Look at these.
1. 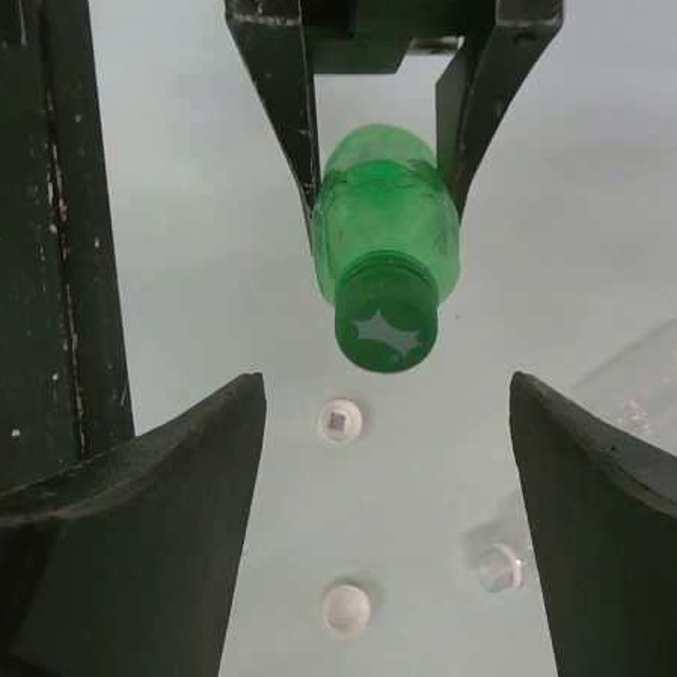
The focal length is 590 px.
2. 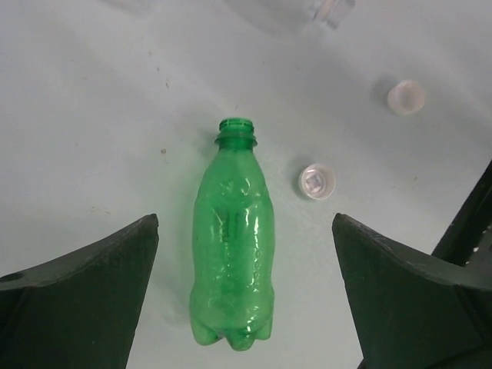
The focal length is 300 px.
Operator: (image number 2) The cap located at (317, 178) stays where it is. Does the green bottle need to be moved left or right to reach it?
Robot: right
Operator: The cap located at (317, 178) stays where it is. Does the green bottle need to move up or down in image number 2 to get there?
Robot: up
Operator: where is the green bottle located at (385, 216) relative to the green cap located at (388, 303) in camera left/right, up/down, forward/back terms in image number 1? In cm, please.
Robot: left: 0.1, up: 3.0, forward: 3.6
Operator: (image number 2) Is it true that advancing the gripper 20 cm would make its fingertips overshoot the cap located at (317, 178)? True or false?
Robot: true
